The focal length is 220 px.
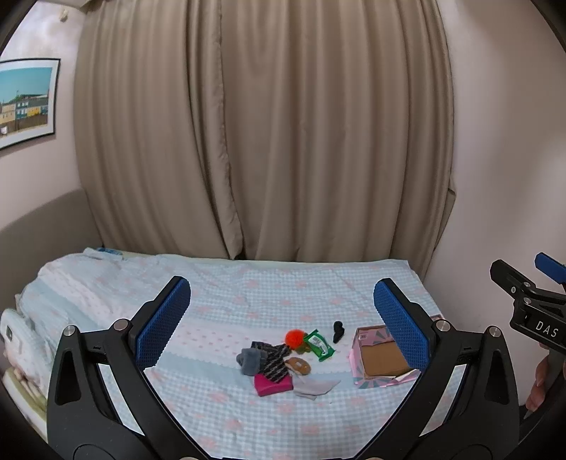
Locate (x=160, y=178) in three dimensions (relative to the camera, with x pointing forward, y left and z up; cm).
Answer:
(86.2, 54.9, 18.2)

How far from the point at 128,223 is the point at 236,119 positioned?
0.778 m

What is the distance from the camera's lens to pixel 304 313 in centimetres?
76.4

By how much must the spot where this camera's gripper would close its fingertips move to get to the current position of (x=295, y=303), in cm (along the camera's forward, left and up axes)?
(67.9, -5.1, -29.7)

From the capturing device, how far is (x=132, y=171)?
0.844 m

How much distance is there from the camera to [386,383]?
423mm

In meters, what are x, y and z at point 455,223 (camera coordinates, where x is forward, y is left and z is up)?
(0.802, -0.831, -0.019)

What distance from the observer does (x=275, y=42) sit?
2.177 ft

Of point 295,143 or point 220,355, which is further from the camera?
point 295,143

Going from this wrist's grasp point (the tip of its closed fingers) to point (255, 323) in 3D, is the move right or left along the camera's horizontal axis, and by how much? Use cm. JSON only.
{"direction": "left", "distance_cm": 9.6}

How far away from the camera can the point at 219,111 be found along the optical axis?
0.763 meters

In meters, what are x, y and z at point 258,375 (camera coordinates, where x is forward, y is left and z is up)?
(0.496, 0.067, -0.442)

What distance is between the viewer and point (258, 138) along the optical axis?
0.844 meters

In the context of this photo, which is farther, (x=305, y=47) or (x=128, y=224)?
(x=128, y=224)

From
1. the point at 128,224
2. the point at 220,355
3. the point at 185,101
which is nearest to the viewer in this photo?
the point at 220,355

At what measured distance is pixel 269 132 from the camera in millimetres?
830

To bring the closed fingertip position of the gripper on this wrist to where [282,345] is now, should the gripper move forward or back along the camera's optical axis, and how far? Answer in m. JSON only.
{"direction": "forward", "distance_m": 0.472}

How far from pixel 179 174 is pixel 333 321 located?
2.804ft

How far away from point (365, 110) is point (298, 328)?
34.04 inches

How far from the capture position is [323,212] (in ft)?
3.101

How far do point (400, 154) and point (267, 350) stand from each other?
36.07 inches

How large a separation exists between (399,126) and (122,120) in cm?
125.6

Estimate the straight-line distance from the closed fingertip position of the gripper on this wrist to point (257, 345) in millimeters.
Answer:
596

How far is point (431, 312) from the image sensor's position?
0.660 meters

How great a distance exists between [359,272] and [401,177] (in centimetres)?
47.4

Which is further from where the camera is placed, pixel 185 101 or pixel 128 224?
pixel 128 224

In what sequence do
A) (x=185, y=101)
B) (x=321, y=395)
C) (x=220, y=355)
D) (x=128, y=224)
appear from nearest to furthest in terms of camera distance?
1. (x=321, y=395)
2. (x=220, y=355)
3. (x=185, y=101)
4. (x=128, y=224)
